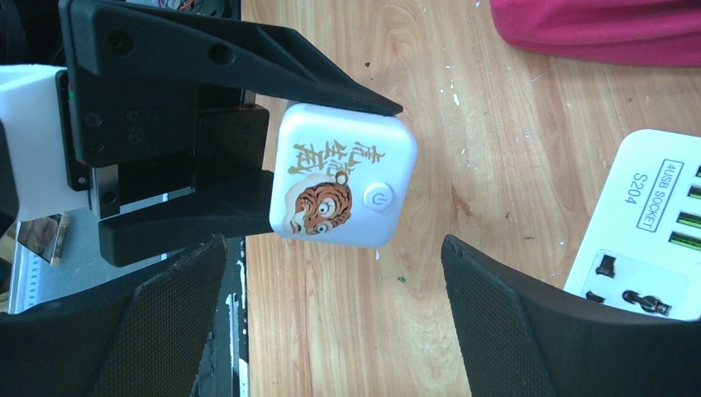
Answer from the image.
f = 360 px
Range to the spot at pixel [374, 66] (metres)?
0.290 meters
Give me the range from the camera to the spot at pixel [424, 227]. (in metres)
0.249 meters
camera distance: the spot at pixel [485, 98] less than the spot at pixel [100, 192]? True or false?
false
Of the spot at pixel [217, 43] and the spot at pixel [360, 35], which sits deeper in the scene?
the spot at pixel [360, 35]
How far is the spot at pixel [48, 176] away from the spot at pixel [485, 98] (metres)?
0.241 meters
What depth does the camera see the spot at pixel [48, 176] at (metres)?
0.139 meters
